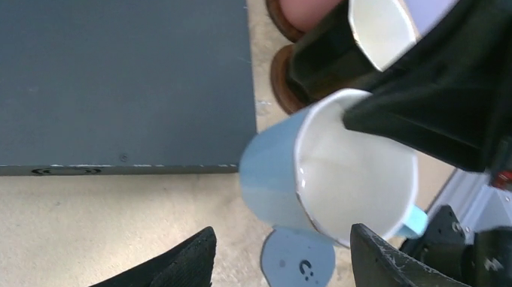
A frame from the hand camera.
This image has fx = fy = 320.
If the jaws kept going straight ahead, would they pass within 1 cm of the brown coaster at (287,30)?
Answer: No.
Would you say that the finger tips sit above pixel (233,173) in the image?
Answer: No.
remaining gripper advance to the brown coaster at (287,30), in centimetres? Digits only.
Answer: 27.6
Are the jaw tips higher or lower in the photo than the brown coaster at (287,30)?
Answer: Lower.
